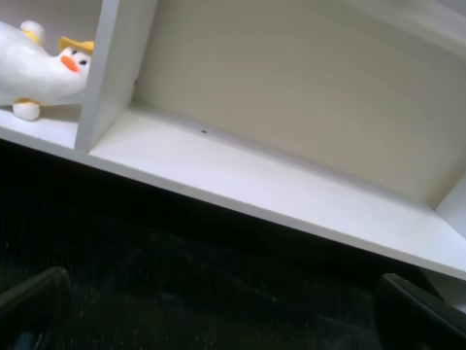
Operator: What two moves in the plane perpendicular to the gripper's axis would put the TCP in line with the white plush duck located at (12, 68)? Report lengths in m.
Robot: Move 0.199 m to the left and 0.025 m up.
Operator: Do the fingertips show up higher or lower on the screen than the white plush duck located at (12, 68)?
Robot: In the image, the fingertips appear lower than the white plush duck located at (12, 68).
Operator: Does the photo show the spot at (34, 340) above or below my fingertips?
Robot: The spot at (34, 340) appears below the fingertips in the photo.
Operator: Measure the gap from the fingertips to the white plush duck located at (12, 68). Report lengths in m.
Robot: 0.303 m, roughly.
